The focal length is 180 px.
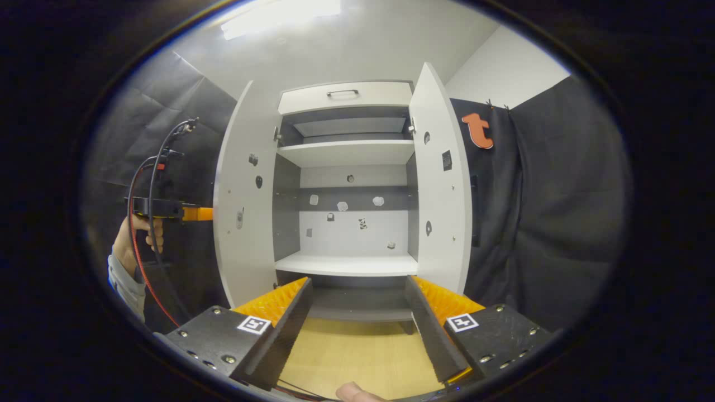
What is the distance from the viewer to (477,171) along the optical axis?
78.2 cm

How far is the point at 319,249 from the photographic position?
0.82 m

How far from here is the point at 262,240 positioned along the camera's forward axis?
0.48 metres

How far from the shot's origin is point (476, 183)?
0.78m

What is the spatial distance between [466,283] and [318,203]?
3.185ft

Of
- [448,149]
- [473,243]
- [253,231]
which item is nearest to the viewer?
[448,149]

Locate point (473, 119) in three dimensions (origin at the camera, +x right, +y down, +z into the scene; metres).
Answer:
(0.676, -0.577, 0.784)

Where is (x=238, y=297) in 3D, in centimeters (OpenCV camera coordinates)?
(-29.2, 25.3, 30.8)

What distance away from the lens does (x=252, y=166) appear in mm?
425

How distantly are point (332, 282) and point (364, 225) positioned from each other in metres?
0.39

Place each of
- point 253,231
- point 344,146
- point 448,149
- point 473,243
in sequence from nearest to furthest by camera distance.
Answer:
point 448,149 < point 253,231 < point 344,146 < point 473,243

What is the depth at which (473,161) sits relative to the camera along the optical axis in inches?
30.85

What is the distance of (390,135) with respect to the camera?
2.540 feet

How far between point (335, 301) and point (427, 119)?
85.3 cm

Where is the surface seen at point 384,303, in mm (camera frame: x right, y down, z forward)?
(112, 493, 681)

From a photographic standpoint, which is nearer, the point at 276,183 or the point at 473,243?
the point at 276,183

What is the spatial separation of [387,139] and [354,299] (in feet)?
2.81

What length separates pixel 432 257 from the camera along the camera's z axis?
1.263 feet

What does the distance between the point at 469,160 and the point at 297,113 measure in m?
0.85

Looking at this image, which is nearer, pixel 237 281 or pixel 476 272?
pixel 237 281

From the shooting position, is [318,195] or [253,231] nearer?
[253,231]

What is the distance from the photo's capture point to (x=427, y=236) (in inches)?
17.16

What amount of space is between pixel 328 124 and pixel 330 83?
0.21 metres
